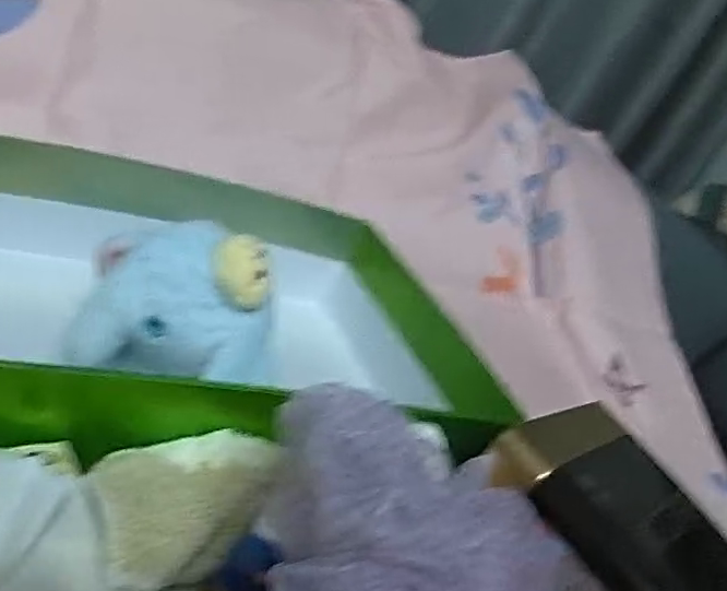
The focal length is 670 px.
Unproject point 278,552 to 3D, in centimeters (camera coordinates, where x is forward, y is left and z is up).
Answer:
(17.4, 2.3, -7.0)

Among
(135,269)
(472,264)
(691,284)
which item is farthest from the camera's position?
(691,284)

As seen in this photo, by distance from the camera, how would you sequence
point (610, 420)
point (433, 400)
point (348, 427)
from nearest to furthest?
point (348, 427), point (610, 420), point (433, 400)

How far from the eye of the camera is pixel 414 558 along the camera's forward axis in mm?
139

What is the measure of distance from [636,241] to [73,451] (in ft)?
2.389

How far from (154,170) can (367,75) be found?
30.8 cm

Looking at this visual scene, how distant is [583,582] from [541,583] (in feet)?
0.197

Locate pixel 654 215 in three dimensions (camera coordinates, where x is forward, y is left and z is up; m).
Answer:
(0.984, -0.449, 0.146)

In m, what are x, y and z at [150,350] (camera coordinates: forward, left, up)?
(0.246, 0.080, -0.019)

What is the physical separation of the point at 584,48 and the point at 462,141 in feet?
2.292

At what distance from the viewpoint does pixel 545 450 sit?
261 millimetres

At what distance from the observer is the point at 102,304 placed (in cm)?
24.5

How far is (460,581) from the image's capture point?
14.7 centimetres

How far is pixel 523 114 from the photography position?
700 mm

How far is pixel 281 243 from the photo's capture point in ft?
1.420

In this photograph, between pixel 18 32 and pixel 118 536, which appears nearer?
pixel 118 536

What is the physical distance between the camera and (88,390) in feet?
0.637

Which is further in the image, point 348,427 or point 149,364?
point 149,364

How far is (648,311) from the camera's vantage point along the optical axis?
0.752m

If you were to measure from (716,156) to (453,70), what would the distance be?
1.019 meters

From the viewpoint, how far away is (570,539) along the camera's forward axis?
9.41 inches

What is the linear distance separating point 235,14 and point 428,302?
33.1 centimetres

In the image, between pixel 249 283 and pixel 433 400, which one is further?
pixel 433 400
